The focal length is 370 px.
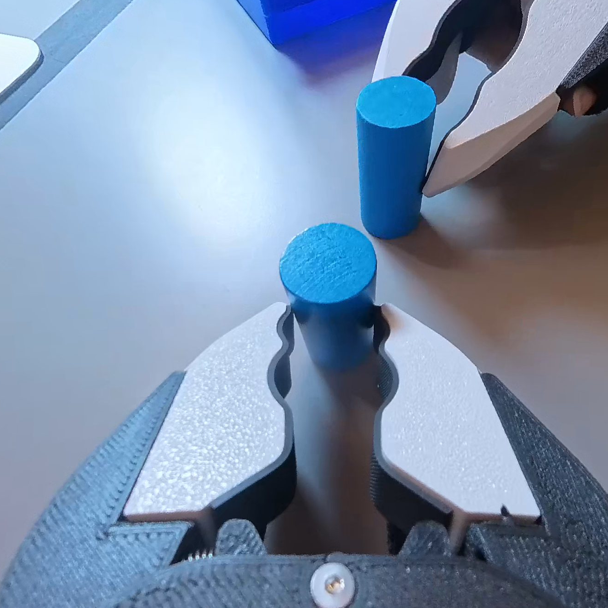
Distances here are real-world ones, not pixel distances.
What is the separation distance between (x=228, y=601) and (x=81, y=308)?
0.592 ft

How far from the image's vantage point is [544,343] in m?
0.148

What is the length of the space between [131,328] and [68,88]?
0.209m

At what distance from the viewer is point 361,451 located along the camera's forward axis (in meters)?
0.139

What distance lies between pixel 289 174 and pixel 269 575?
0.666ft

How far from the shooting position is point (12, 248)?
0.721ft

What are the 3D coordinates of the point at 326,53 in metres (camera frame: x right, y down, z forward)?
(0.018, -0.170, 0.271)

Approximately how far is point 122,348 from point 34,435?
4.9 centimetres

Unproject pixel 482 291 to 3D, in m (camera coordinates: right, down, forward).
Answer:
(0.083, -0.005, 0.165)

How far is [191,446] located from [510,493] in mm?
61

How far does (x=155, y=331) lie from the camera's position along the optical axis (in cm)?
18.0

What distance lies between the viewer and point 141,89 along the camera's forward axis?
277 millimetres

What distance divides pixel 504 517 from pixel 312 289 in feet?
0.236

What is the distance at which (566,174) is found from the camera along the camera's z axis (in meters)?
0.191

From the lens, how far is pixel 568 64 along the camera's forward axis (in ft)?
0.422

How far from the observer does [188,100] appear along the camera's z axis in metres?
0.264

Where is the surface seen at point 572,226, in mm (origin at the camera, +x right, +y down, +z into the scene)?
(133, -37, 174)

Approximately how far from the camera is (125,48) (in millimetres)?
305
